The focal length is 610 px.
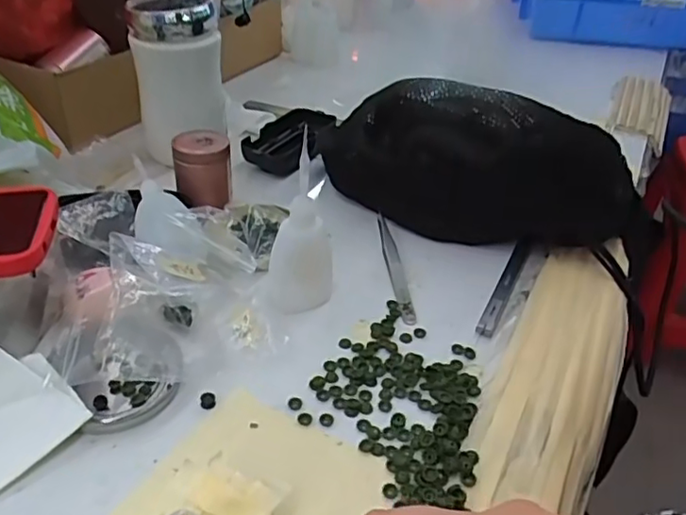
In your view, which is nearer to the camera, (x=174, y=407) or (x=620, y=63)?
(x=174, y=407)

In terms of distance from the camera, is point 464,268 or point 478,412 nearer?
point 478,412

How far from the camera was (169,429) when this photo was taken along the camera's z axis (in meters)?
0.333

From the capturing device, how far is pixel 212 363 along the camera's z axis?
1.199 feet

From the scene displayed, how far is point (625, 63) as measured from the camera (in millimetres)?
1043

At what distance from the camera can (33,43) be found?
56.3 centimetres

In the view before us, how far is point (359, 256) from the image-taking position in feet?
1.597

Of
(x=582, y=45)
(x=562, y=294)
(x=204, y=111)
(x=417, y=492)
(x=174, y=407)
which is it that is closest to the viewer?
(x=417, y=492)

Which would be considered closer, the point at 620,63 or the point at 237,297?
the point at 237,297

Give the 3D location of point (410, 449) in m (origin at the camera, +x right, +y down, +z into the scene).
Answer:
(0.037, 0.105, 0.333)

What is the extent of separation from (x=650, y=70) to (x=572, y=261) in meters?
0.712

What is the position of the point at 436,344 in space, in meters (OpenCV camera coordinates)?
(0.061, 0.057, 0.401)

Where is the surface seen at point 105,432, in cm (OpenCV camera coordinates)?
(-12.9, 9.5, 33.2)

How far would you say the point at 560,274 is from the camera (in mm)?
465

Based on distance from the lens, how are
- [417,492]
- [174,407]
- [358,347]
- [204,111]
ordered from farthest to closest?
[204,111], [358,347], [174,407], [417,492]

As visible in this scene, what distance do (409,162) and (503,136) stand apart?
0.073 meters

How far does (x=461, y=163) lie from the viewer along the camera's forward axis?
46.7cm

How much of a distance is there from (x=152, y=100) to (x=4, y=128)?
134 mm

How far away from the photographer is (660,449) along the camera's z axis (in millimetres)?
1505

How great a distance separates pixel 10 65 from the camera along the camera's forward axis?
0.545 meters

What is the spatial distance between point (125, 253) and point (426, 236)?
24.1cm

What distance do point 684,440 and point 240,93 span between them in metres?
1.370

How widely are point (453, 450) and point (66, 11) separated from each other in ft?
1.682
